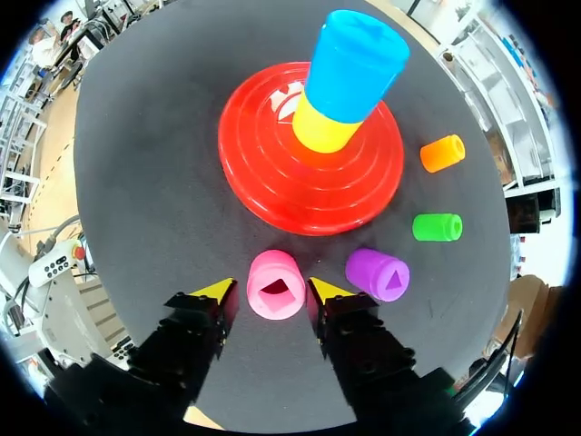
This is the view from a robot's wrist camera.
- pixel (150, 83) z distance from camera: 16.4 centimetres
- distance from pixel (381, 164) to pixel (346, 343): 13.8 centimetres
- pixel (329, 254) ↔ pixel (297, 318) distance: 6.6 centimetres
